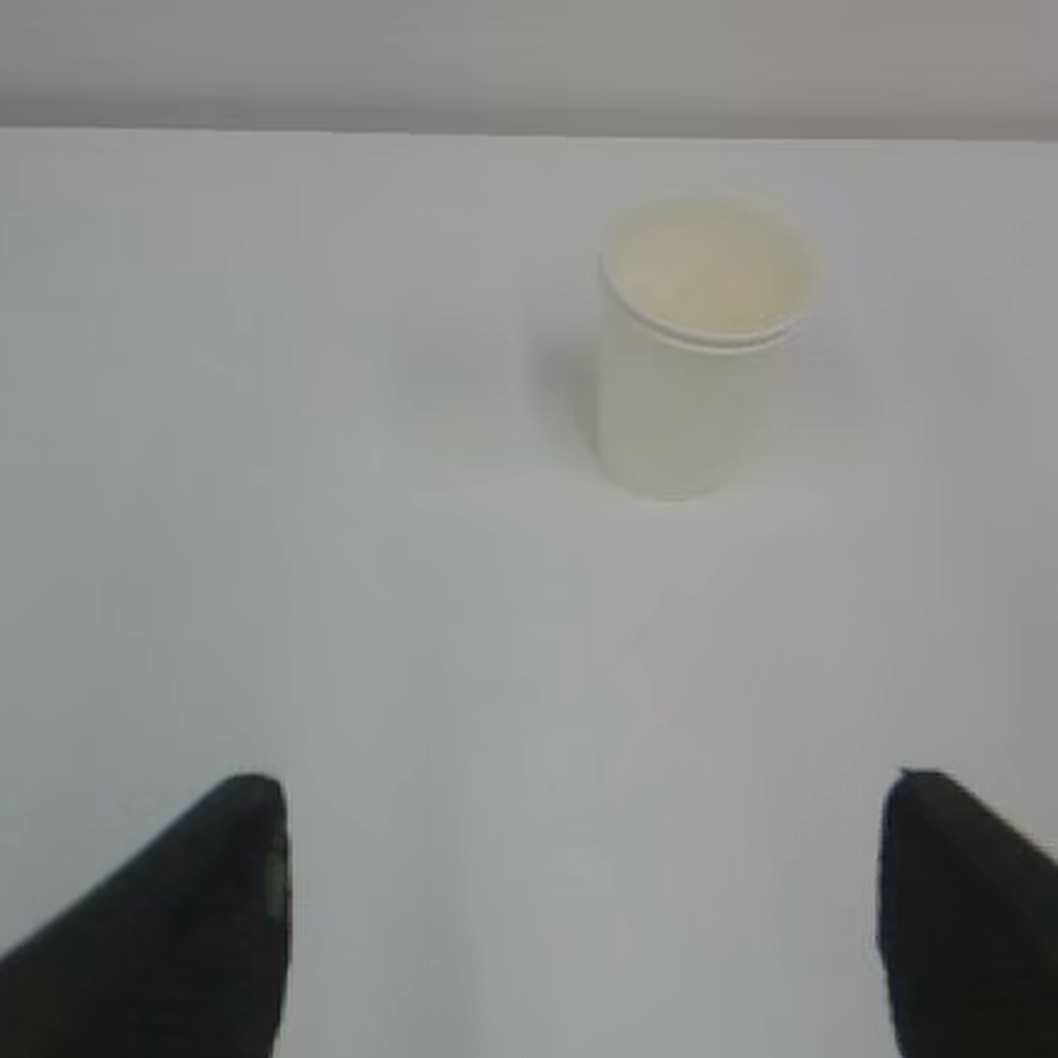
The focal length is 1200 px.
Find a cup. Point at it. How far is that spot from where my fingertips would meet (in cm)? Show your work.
Where the fingertips would meet: pixel (588, 861), depth ≈ 12.0 cm
Cup: pixel (708, 279), depth ≈ 42.2 cm
Forward = object depth - fingertip depth = 42.2 - 12.0 = 30.2 cm
Right of the fingertips ≈ 4.8 cm
Down from the fingertips ≈ -12.5 cm
Total distance = √(forward² + right² + down²) = √(30.2² + 4.8² + (-12.5)²) = 33.0 cm
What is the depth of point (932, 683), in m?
0.396
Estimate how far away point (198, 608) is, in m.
0.388
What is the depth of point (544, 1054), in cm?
31.3
